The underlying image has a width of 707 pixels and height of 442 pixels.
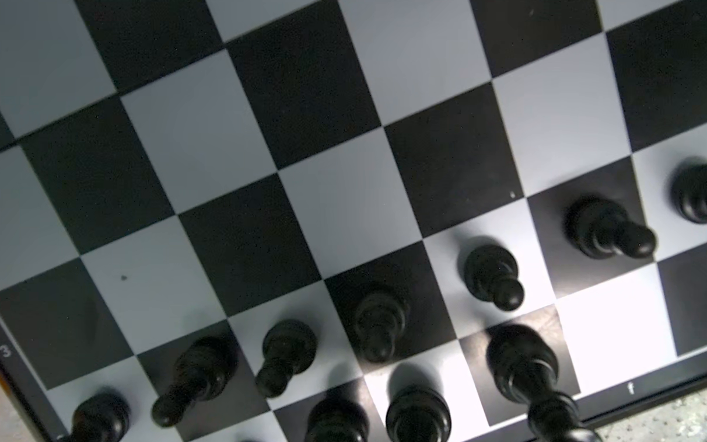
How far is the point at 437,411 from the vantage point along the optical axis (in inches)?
4.23

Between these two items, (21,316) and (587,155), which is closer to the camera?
(587,155)

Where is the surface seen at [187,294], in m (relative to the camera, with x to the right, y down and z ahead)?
(-0.048, 0.021, 0.124)

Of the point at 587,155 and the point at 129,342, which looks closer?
the point at 587,155

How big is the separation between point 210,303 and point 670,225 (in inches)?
5.44

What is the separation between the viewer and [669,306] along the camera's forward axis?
108 millimetres

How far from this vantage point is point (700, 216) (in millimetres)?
97

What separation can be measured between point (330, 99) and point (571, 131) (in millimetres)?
67

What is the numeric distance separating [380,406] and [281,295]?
0.05 m

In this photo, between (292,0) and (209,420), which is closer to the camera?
(292,0)

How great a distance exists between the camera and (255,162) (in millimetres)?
115

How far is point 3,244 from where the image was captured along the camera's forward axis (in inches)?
5.01

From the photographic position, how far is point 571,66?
10.2cm

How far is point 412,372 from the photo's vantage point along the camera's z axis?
0.12m

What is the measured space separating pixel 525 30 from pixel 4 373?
0.18m

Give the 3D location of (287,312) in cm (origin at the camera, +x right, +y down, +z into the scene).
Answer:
(-1.9, 2.6, 12.1)

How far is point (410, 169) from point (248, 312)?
0.06m

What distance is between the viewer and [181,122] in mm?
116

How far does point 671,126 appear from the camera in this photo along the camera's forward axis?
10.1 cm

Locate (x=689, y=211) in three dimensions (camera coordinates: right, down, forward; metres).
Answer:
(0.093, -0.003, 0.098)

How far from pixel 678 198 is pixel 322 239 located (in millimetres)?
103
